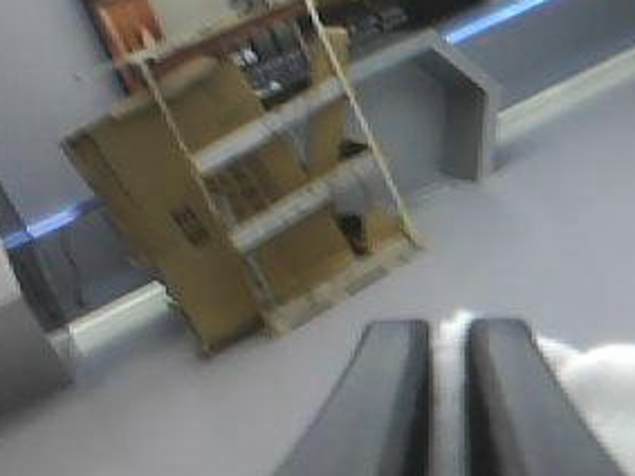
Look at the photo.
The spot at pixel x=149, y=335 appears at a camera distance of 523 cm.
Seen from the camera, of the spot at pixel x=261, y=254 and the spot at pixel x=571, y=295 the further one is the spot at pixel x=261, y=254.
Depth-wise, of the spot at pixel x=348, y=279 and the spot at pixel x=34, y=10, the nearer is the spot at pixel x=348, y=279.
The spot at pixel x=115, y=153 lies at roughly 442 cm from the camera.
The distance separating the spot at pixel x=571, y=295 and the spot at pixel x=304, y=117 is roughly 153 cm.
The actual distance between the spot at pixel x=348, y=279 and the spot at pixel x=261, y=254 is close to 37 cm.
